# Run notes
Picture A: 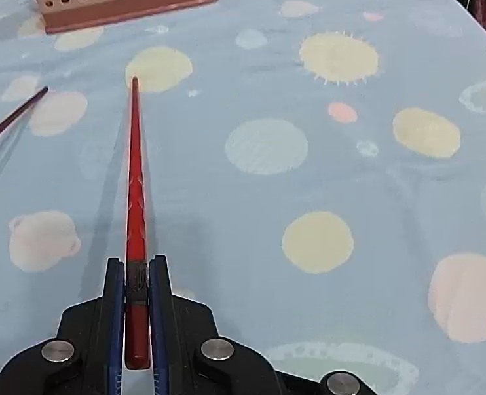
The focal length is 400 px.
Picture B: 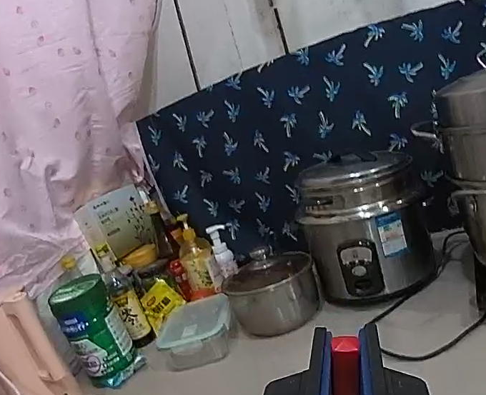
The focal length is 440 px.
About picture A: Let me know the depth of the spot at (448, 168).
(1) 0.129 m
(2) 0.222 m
2
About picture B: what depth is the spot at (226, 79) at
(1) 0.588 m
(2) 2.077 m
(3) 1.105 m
3
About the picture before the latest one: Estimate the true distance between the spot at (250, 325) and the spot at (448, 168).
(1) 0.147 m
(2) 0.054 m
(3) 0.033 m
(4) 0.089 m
1
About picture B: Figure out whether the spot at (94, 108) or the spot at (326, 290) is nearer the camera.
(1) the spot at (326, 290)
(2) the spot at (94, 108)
1
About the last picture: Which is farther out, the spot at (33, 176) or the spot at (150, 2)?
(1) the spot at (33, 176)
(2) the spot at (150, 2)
2
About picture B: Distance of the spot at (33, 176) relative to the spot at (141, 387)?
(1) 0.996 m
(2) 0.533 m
2
